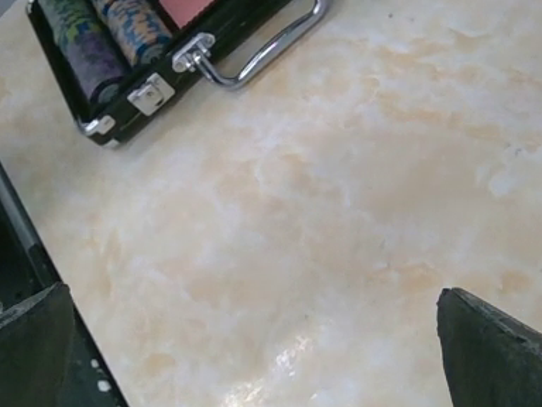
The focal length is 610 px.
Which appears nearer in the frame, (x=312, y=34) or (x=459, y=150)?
(x=459, y=150)

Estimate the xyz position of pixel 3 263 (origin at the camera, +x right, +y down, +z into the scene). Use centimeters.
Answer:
(-20.7, 4.7, 47.1)

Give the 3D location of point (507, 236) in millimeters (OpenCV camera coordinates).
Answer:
(121, 17, 311)

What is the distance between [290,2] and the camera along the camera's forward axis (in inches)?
17.88

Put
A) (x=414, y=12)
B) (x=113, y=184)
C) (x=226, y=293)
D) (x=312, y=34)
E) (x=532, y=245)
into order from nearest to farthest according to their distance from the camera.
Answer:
1. (x=532, y=245)
2. (x=226, y=293)
3. (x=414, y=12)
4. (x=312, y=34)
5. (x=113, y=184)

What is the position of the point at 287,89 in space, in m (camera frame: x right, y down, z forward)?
(0.011, -0.078, 0.423)

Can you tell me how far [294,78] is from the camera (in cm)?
42.5

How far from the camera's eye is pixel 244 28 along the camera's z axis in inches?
17.72

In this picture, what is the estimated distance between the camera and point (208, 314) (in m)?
0.374

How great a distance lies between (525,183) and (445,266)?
0.060m

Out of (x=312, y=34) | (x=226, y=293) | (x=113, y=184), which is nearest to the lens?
(x=226, y=293)

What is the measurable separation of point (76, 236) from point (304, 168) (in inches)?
7.38

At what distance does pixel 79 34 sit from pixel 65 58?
0.080 ft

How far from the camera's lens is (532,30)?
1.164 feet

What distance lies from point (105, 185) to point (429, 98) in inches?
9.79

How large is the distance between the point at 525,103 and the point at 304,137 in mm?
135

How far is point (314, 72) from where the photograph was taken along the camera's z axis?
0.419m

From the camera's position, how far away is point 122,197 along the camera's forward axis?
17.87 inches

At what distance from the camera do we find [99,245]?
44.3 cm

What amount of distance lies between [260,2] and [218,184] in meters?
0.137

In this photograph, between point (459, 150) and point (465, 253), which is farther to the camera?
point (459, 150)

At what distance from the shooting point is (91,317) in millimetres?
418

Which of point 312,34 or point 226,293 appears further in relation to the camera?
point 312,34
